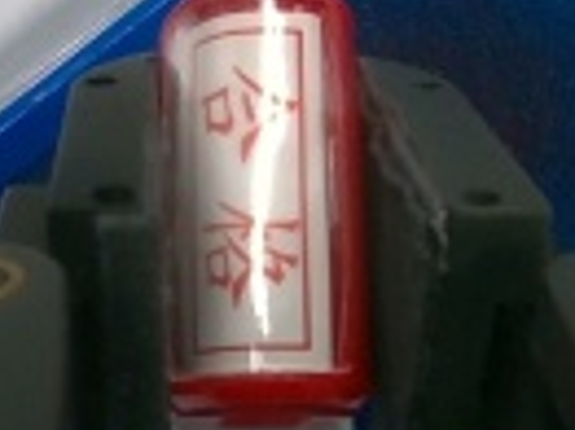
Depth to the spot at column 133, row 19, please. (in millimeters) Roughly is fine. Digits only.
135

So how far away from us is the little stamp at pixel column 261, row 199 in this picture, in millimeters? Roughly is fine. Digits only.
100

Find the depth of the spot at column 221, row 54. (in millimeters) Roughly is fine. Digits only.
104

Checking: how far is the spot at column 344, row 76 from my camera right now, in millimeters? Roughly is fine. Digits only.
107

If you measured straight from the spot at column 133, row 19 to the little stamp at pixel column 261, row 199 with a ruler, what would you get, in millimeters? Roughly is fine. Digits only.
48

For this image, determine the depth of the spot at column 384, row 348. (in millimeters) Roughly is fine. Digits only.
98

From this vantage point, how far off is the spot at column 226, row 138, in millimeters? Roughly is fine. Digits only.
102

